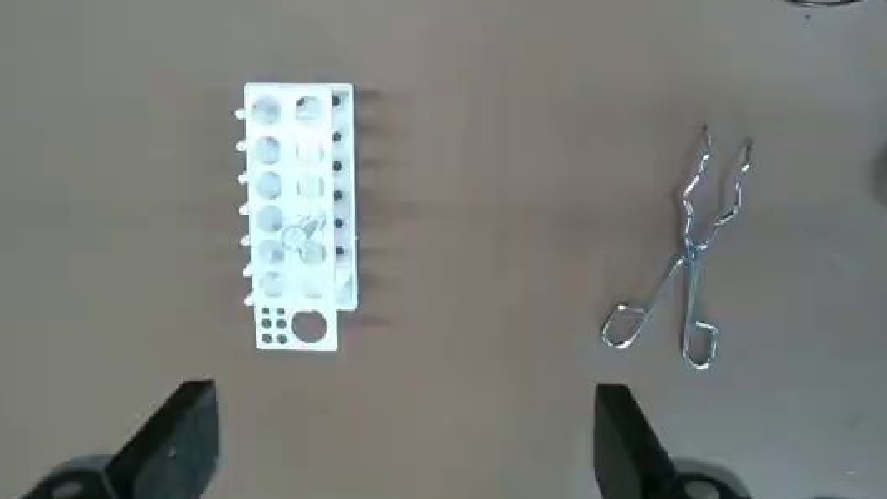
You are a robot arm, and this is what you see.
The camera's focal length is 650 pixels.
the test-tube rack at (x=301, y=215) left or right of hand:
Left
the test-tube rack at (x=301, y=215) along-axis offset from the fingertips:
14.6 inches
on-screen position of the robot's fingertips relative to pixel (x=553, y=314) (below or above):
Below
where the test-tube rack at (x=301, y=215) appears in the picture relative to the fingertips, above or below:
Above
